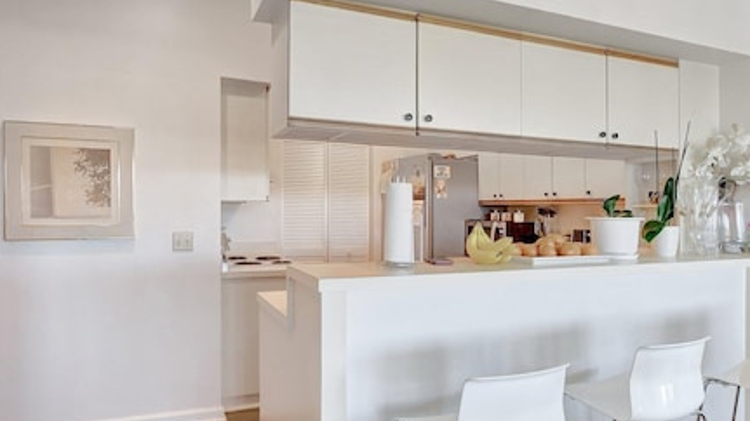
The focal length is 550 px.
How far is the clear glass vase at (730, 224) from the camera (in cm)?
274.8
